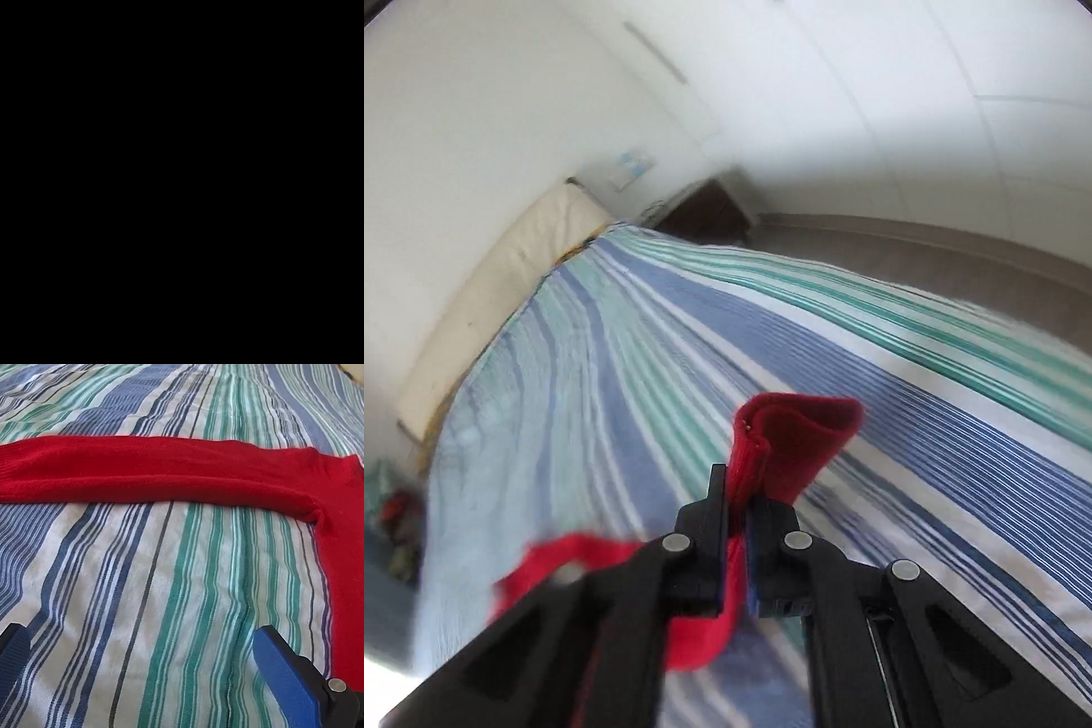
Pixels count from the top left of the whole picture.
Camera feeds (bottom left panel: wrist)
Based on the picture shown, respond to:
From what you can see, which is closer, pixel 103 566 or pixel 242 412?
pixel 103 566

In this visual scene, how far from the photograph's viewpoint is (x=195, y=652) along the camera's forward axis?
0.141 metres

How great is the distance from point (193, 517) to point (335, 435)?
0.512 metres

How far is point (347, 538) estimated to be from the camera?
0.839ft

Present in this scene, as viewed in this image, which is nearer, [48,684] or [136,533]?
[48,684]

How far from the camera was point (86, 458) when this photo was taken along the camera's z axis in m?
0.204

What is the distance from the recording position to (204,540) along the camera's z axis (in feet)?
0.631

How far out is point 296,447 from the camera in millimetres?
365

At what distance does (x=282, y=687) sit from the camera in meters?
0.083

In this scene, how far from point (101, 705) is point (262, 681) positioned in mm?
90

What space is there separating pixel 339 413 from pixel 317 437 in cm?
55.8

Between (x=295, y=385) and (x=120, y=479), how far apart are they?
3.308ft

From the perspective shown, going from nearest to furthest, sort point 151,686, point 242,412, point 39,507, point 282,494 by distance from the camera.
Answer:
point 151,686 < point 39,507 < point 282,494 < point 242,412

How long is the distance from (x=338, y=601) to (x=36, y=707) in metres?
0.220

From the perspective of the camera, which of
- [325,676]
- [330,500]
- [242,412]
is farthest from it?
[242,412]

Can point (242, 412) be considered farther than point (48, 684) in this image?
Yes

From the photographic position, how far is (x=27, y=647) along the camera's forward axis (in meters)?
0.091

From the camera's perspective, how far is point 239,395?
457 millimetres

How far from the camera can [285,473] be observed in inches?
11.70

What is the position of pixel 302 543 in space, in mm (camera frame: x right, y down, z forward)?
(108, -3, 228)

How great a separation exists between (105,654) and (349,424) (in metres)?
0.971

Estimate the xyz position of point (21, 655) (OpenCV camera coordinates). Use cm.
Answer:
(-6.1, 4.3, 8.7)

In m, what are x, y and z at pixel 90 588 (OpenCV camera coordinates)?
(-0.052, 0.025, 0.149)
